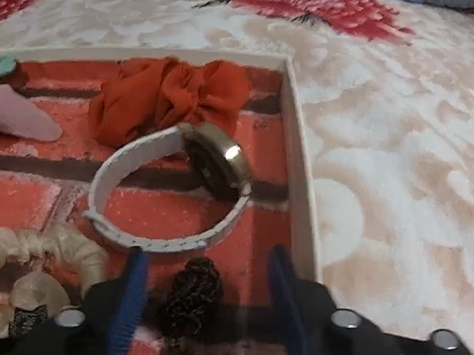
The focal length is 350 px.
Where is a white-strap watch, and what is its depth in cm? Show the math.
Pixel: (219, 162)
Endpoints: (90, 188), (251, 188)
Size in the image = 251 - 90 = 161 px
Physical size ~ 7.0 cm
Depth = focal length * physical size / size in the image = 350 * 7.0 / 161 = 15.2 cm
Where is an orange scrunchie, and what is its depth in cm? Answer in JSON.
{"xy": [153, 93], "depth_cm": 18.7}
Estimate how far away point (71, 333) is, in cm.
7.1
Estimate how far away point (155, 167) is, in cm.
19.5
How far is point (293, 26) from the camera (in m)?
0.33
